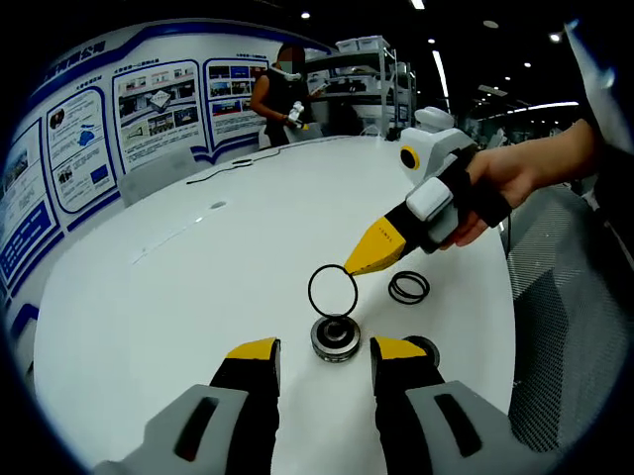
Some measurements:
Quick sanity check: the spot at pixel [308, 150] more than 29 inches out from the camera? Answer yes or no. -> yes
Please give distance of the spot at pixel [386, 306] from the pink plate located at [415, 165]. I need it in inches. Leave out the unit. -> pink plate not visible
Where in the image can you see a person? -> [282, 89]
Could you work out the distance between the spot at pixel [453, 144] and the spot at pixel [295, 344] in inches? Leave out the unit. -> 9.3
